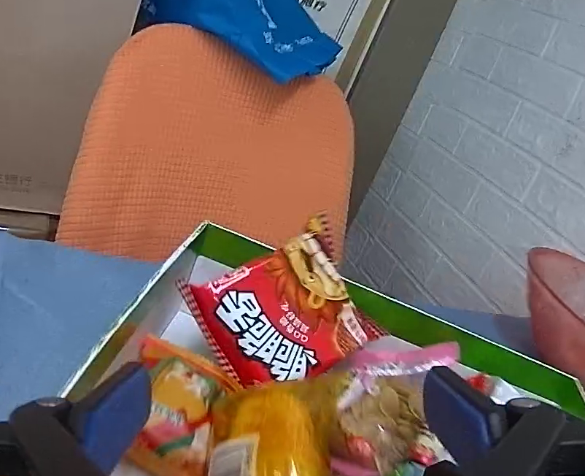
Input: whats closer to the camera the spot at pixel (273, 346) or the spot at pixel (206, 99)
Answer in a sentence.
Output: Checking the spot at pixel (273, 346) against the spot at pixel (206, 99), the one with less depth is the spot at pixel (273, 346).
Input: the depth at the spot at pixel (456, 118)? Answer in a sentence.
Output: Seen from the camera, the spot at pixel (456, 118) lies at a depth of 0.917 meters.
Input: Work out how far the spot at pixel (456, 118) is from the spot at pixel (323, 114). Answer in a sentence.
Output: The spot at pixel (456, 118) and the spot at pixel (323, 114) are 0.350 meters apart.
